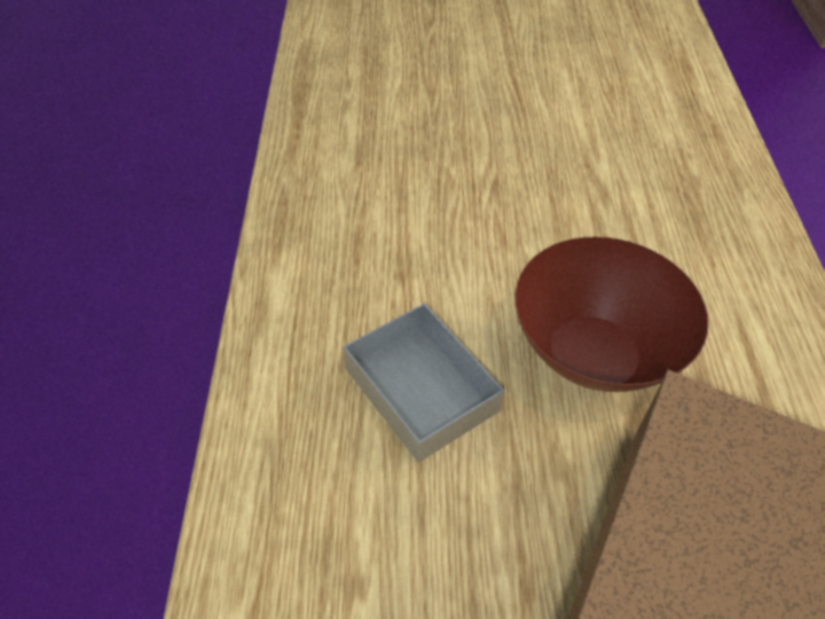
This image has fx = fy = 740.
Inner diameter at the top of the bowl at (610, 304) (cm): 14.9 centimeters
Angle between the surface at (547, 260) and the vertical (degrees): 21°
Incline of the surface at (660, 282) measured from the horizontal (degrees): 63°
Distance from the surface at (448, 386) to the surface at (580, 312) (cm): 14.0 centimeters
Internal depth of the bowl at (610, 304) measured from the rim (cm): 6.2 centimeters
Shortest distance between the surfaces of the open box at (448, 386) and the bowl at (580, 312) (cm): 3.8 centimeters
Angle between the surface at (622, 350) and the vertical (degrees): 90°
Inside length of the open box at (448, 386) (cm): 10.4 centimeters
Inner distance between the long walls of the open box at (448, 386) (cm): 7.8 centimeters
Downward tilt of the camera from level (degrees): 51°
